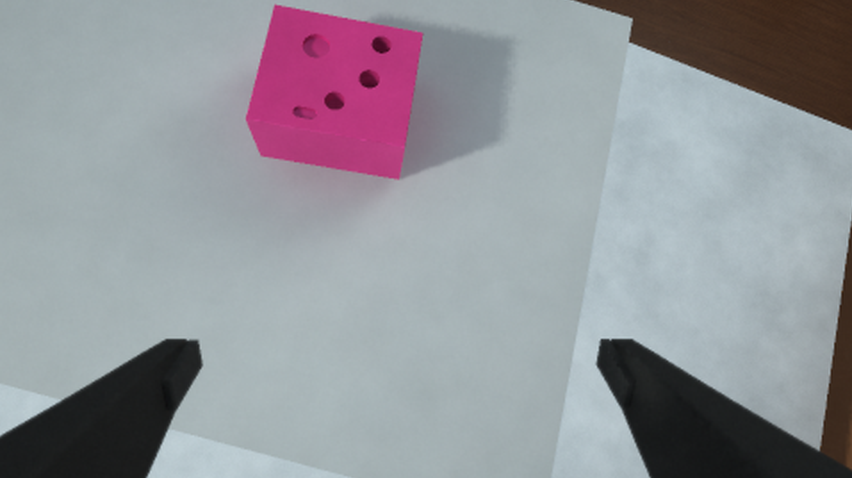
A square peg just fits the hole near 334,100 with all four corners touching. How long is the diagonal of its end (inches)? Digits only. 0.6
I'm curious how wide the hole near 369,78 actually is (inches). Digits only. 0.6
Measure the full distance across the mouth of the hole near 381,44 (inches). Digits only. 0.6
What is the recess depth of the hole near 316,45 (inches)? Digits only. 0.2
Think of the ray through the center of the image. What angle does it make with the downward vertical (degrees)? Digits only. 18
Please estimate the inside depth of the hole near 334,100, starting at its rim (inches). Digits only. 0.4
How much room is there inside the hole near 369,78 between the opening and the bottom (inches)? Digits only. 0.7
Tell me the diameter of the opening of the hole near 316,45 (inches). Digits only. 0.8
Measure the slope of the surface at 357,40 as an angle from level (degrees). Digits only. 0
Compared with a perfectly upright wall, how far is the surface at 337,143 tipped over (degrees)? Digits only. 1
